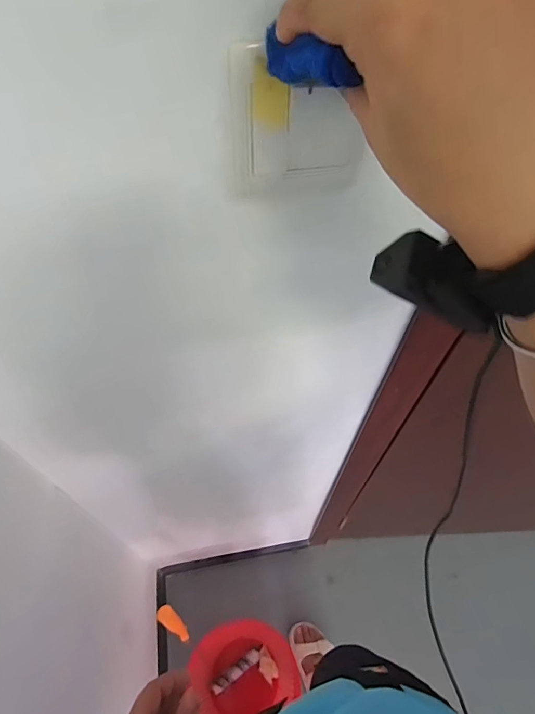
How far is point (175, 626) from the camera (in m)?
0.787
